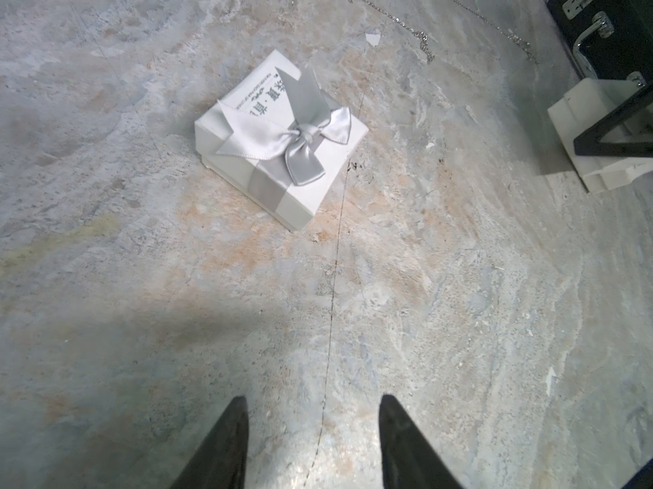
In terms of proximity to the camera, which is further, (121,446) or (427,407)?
(427,407)

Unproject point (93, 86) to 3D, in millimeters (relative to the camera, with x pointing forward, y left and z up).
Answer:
(155, 136, 86)

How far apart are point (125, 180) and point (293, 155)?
9.4 centimetres

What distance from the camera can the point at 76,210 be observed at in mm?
134

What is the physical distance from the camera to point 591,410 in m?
0.23

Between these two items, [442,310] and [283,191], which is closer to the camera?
[283,191]

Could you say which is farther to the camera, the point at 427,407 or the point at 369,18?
the point at 369,18

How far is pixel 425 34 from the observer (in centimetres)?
29.6

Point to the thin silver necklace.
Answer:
(423, 41)

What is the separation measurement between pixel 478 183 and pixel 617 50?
0.34 meters

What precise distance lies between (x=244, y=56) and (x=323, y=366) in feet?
0.68

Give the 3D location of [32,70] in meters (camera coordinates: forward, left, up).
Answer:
(0.145, 0.163, 0.090)

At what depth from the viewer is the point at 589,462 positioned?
211 mm

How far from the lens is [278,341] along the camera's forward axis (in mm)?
152

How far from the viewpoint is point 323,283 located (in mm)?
173

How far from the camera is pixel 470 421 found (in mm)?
184

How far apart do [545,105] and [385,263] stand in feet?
1.04

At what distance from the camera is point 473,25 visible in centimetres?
33.9
